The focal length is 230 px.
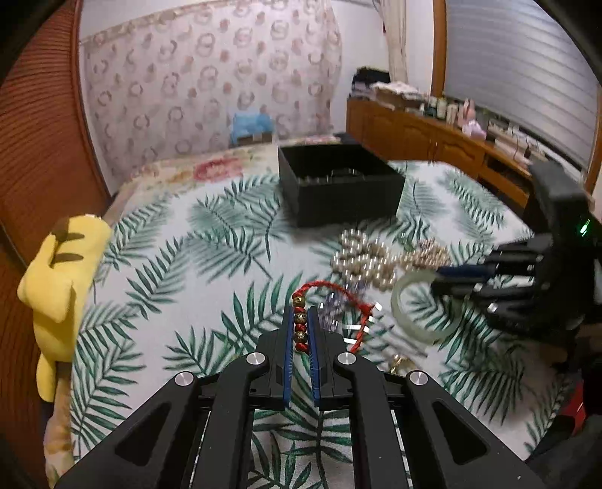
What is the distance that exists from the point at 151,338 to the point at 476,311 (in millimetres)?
300

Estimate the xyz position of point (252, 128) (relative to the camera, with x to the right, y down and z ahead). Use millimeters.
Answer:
(-420, -1104, 1763)

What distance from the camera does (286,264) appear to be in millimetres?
220

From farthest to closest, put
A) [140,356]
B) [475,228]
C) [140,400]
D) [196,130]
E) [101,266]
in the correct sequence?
[196,130]
[475,228]
[101,266]
[140,356]
[140,400]

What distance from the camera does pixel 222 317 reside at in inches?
7.02

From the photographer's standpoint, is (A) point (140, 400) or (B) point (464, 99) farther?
(B) point (464, 99)

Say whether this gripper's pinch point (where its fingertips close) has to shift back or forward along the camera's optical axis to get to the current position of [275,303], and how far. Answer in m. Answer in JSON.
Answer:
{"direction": "forward", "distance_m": 0.058}

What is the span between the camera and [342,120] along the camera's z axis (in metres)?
2.068

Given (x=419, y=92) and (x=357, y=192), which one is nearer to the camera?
(x=357, y=192)

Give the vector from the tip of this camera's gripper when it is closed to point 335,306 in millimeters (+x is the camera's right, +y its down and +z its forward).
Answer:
(27, 5, 45)

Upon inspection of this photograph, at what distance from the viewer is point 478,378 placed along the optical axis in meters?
0.127

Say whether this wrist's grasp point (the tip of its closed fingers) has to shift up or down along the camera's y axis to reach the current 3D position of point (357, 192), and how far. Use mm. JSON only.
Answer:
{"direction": "up", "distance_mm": 103}

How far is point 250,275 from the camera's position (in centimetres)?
21.0

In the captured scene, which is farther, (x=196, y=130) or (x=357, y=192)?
(x=196, y=130)

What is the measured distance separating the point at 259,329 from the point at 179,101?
208.9 centimetres

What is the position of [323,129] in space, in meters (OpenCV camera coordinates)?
(0.227, -1.241, 2.034)

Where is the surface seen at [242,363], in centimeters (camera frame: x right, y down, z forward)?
(-2.1, 3.8, 7.4)

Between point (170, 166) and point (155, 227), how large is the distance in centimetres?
112.2

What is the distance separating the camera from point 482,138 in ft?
3.233

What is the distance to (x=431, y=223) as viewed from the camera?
0.269m

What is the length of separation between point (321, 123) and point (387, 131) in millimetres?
689

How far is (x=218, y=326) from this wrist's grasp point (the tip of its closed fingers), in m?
0.081

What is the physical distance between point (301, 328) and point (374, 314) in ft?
0.283

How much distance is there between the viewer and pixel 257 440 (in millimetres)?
111

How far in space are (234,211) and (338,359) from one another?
0.248 meters

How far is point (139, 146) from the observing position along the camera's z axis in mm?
1506

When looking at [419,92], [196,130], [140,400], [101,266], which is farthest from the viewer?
[196,130]
